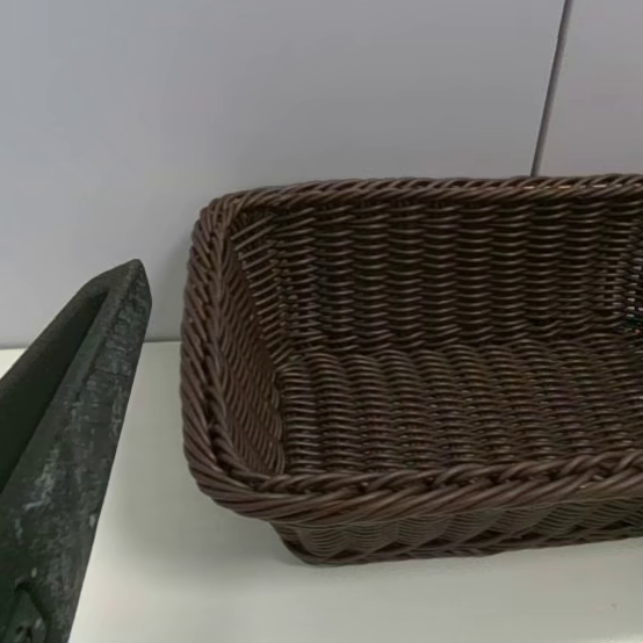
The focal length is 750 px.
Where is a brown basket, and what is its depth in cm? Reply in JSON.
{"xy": [457, 387], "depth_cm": 42.3}
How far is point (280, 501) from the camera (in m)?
0.264
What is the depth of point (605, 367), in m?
0.439
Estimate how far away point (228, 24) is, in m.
0.350
